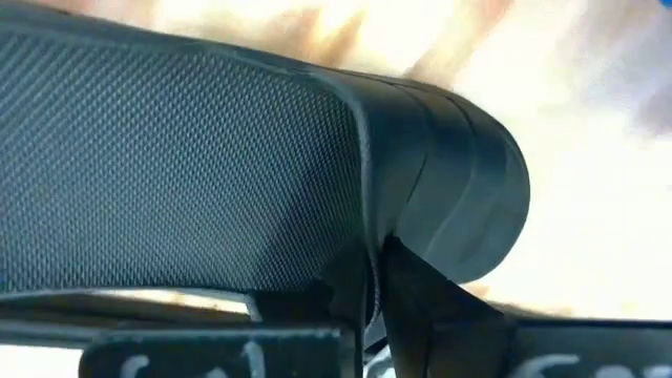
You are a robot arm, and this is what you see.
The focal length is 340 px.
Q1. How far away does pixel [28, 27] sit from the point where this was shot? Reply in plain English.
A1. Along the camera's viewing axis, pixel [28, 27] is 9.3 cm out.

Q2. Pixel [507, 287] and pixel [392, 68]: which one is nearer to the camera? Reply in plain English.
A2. Comparing pixel [507, 287] and pixel [392, 68], the smaller distance from the camera belongs to pixel [392, 68].

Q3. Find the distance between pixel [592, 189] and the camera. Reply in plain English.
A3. Along the camera's viewing axis, pixel [592, 189] is 21.8 cm out.

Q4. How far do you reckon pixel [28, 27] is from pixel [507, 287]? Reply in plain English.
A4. Pixel [507, 287] lies at a distance from pixel [28, 27] of about 30.6 cm.

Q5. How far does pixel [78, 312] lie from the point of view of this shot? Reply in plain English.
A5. Pixel [78, 312] is at a depth of 16.3 cm.

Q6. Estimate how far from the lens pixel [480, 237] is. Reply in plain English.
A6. The z-distance from the camera to pixel [480, 237] is 20.0 cm.

